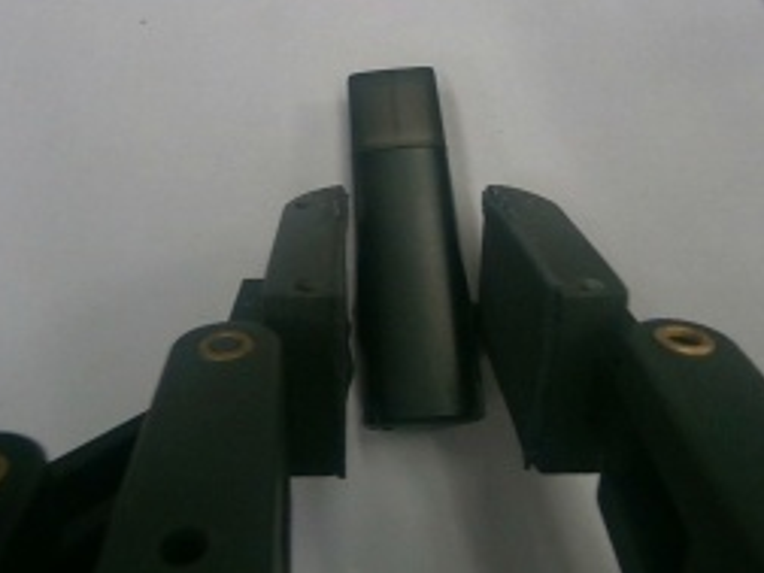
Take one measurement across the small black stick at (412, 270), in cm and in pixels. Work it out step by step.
Actual size ~ 5.6 cm
Edge pixels: (398, 71), (424, 422)
Size in the image = sqrt((424 - 398)**2 + (422 - 71)**2) = 352 px
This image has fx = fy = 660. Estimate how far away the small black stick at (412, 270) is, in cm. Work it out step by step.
Depth = focal length * actual size / size in the image = 660 * 5.6 / 352 = 10.5 cm
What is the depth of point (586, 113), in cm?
12.0
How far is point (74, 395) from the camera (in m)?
0.110
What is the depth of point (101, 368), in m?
0.111
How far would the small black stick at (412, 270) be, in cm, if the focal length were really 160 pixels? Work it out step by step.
Depth = focal length * actual size / size in the image = 160 * 5.6 / 352 = 2.5 cm
